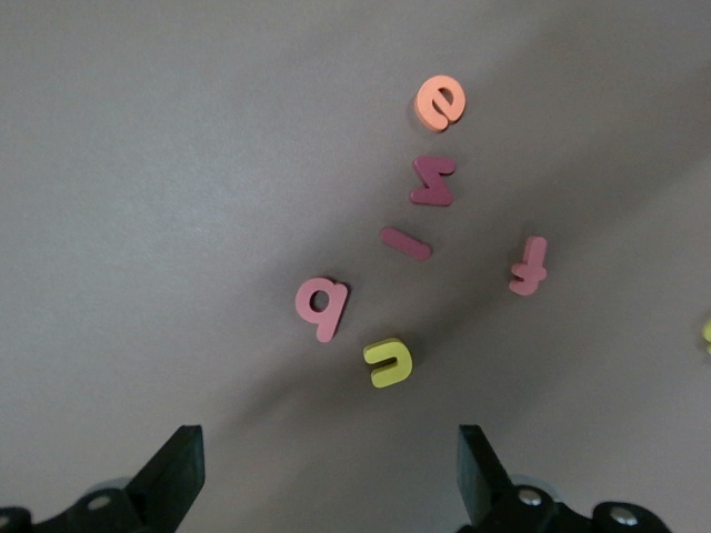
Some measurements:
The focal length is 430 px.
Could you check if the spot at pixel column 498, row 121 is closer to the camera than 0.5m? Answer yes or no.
yes

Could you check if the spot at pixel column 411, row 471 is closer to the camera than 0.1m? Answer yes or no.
no

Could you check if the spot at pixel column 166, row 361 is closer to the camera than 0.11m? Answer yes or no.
no

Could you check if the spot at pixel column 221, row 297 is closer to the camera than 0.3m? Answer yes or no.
yes

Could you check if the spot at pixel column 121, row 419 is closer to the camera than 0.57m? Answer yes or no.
yes

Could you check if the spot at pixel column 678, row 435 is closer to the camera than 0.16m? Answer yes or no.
no

